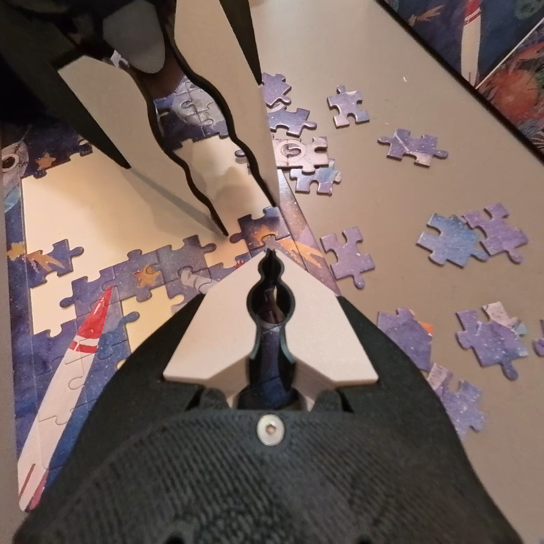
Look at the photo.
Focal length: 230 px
Identify whichever of pixel [314, 368] and pixel [191, 136] lies farther from the camera.
(A) pixel [314, 368] (B) pixel [191, 136]
B
Distance between pixel [164, 197] and pixel [51, 200] please
(A) 20 millimeters (B) 43 millimeters (C) 93 millimeters (D) 202 millimeters
C
Measured from the camera, is pixel [121, 134] farther than pixel [51, 200]?
(A) Yes (B) No
B
From the camera's point of view, which is nearer: pixel [429, 311] or pixel [164, 197]?
(A) pixel [164, 197] (B) pixel [429, 311]
B
Pixel [46, 262] is how far from the camera?
(A) 427 millimeters (B) 267 millimeters (C) 105 millimeters (D) 167 millimeters
D
Find the distance between pixel [314, 368] and pixel [46, 262].
(A) 431 millimeters (B) 207 millimeters (C) 100 millimeters
B
What is the direct line distance between pixel [191, 136] and pixel [429, 311]?
(A) 115 millimeters (B) 221 millimeters
B
